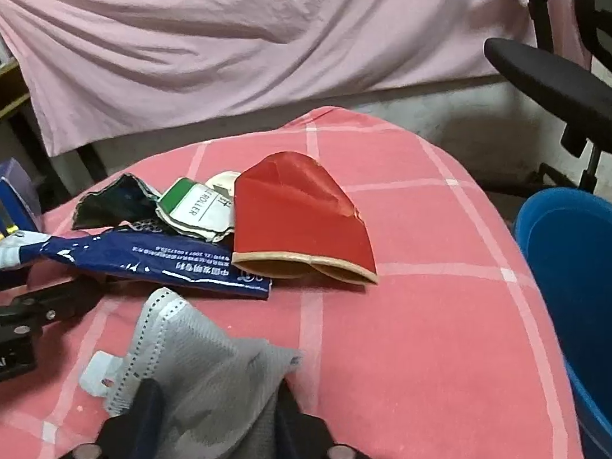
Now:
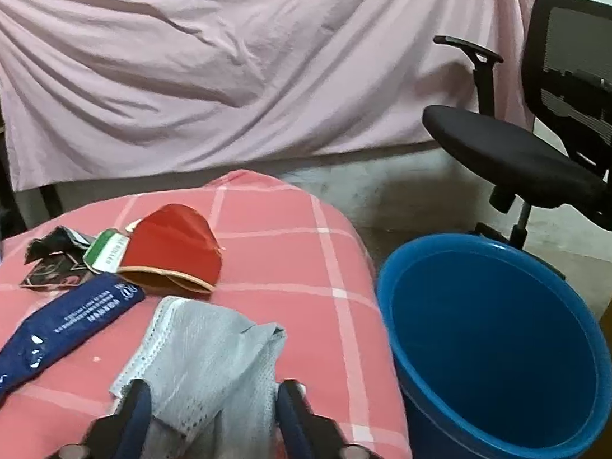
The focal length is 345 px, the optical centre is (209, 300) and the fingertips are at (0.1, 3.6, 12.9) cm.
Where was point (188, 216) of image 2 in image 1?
[307, 169]
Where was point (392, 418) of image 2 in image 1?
[578, 448]
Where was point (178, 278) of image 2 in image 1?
[326, 266]
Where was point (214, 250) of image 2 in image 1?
[352, 215]
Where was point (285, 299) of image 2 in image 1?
[454, 287]
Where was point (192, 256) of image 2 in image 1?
[330, 227]
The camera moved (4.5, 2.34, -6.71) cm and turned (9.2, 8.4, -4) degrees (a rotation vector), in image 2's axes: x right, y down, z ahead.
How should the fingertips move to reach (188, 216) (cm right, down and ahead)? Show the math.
In image 1: (307, 169)
Lens distortion: too large to triangulate
Estimated depth ≈ 24.5 cm
Right of the camera = (x − centre x) × depth / focal length = (188 − 209) × 24.5 / 345 = -1.5 cm
Down from the camera = (y − centre y) × depth / focal length = (216 − 300) × 24.5 / 345 = -6.0 cm
From the fingertips = (right, down, depth) − fingertips = (-1.5, -6.0, 24.5) − (0.1, 3.6, 12.9) = (-1.6, -9.6, 11.6) cm
Would the fingertips close on that exact spot? no
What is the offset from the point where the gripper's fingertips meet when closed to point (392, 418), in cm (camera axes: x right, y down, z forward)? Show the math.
In image 1: (578, 448)
Lens distortion: too large to triangulate
Estimated depth ≈ 13.9 cm
Right of the camera ≈ 8.6 cm
Down from the camera ≈ 5.6 cm
From the fingertips = (right, down, depth) − fingertips = (8.6, 5.6, 13.9) − (0.1, 3.6, 12.9) = (8.5, 2.0, 1.0) cm
Would the fingertips close on that exact spot? no
